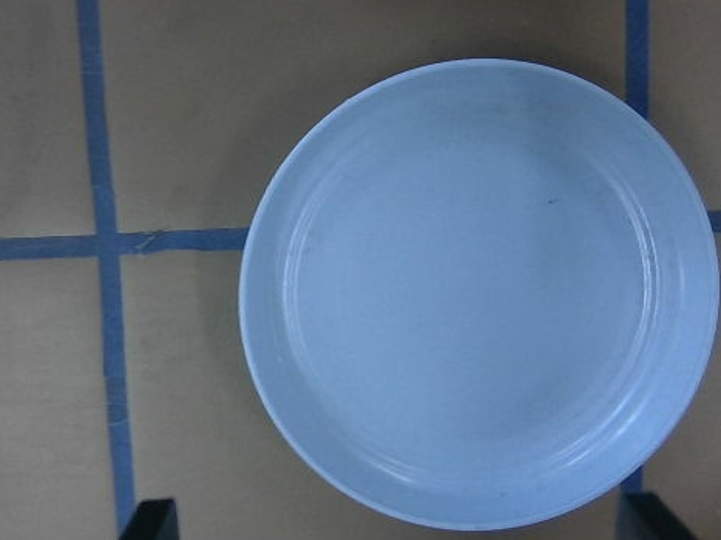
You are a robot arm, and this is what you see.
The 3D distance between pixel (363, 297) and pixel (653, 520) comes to 7.9in.
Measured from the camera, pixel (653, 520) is 5.3in away.
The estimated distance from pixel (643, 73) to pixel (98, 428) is 11.7in.
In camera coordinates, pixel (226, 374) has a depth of 13.2in.
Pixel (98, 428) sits 13.3in from the camera.
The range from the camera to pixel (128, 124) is 12.5in.
